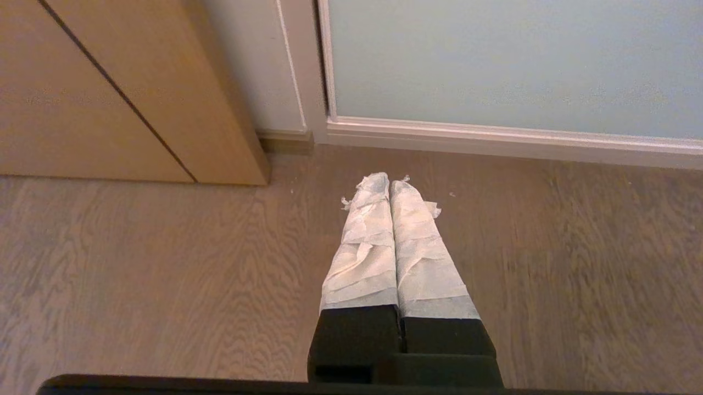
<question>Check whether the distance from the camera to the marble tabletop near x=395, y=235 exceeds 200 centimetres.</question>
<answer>Marble tabletop not found</answer>
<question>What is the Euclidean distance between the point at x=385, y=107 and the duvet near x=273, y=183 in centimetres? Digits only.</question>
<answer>No duvet in this image</answer>
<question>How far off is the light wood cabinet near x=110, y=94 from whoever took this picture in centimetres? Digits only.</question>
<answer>53.5</answer>
